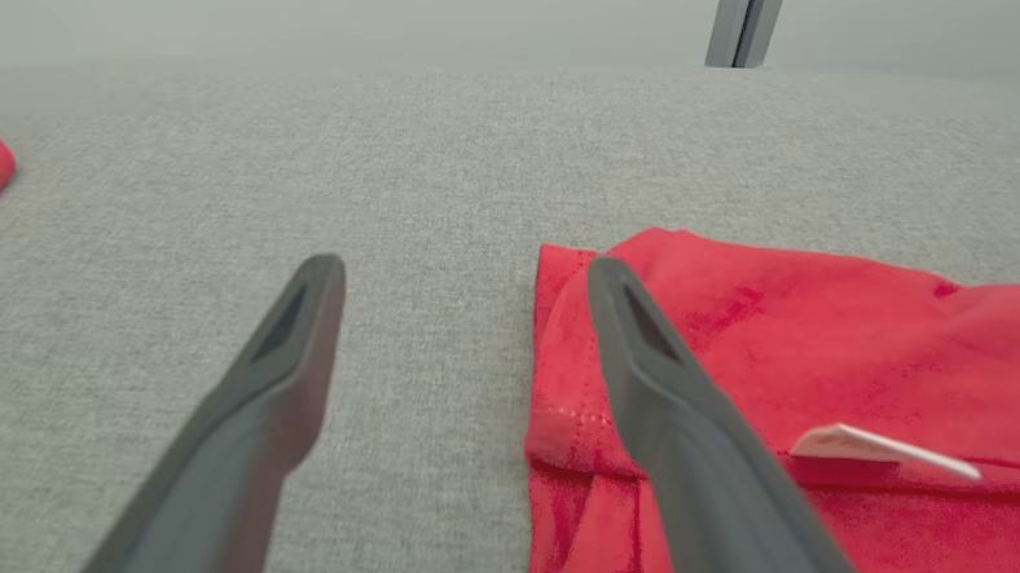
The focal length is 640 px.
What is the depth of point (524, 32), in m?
0.675
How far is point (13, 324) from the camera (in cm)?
20.7
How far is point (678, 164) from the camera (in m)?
0.280
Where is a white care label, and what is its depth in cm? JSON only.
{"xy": [834, 441], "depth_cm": 15.1}
